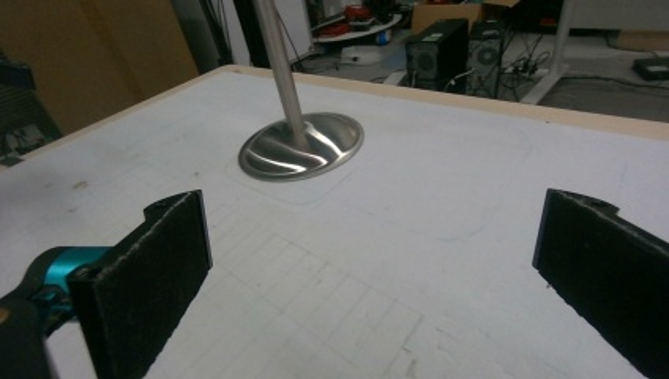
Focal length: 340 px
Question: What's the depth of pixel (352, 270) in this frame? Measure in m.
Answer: 0.24

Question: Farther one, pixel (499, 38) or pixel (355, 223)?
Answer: pixel (499, 38)

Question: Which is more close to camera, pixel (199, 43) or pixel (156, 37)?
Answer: pixel (156, 37)

